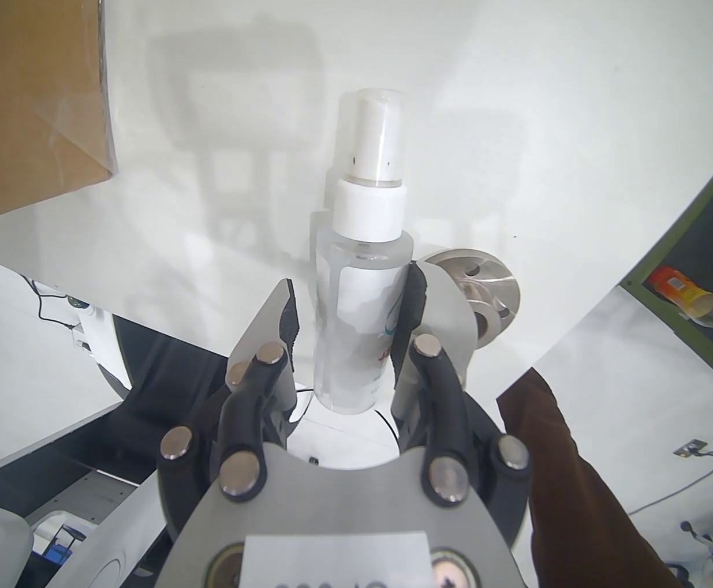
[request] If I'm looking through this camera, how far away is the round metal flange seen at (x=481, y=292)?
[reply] 126mm
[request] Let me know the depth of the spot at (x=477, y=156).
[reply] 108mm
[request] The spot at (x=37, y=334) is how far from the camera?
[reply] 1170mm
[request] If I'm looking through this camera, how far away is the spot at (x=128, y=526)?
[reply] 349mm
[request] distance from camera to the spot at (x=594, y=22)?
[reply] 80mm
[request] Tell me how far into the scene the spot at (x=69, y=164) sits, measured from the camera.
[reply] 105mm
